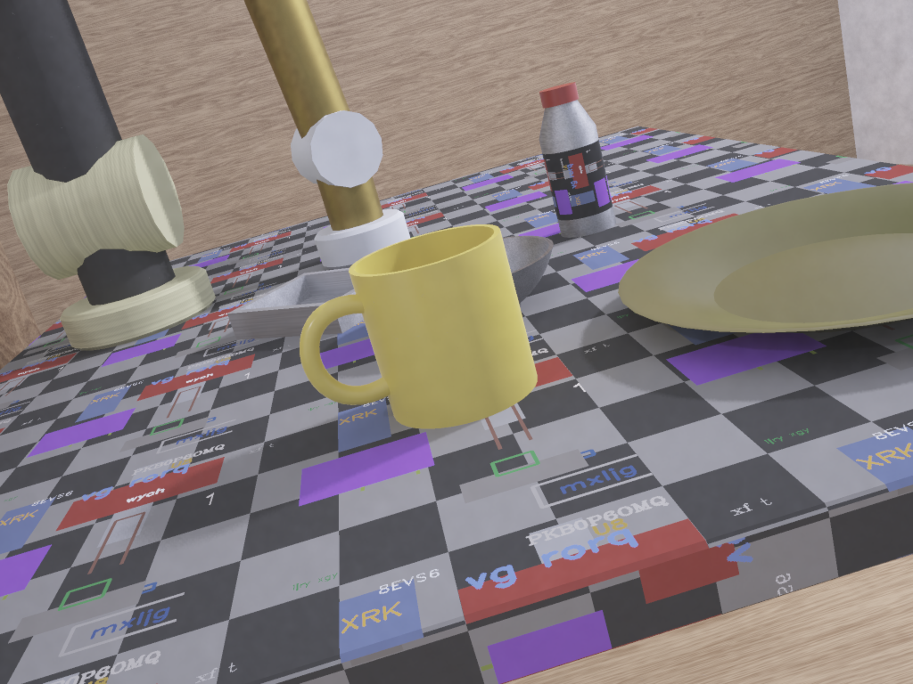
Operator: What's the range from the camera to the bottle at x=574, y=164? Tell me briefly.
Robot: It's 0.71 m away.
Operator: What depth would a depth sensor at the camera report for the mug at x=433, y=329? Tell me briefly.
Robot: Close to 0.42 m.
Operator: Estimate, in the real 3D scene, the distance from the mug at x=433, y=329 to pixel x=604, y=63. Tell me briefly.
Robot: approx 2.88 m
Operator: 0.8 m: is pixel x=419, y=308 farther than that from the camera? Answer yes or no.
Robot: No
Operator: Compare the depth of pixel x=37, y=194 and pixel x=706, y=31; which is closer to the camera? Tell me briefly.
Robot: Going with pixel x=37, y=194.
Operator: Work out how far pixel x=668, y=226 is from the camera's viewpoint. Tell me briefly.
Robot: Roughly 0.68 m from the viewpoint.
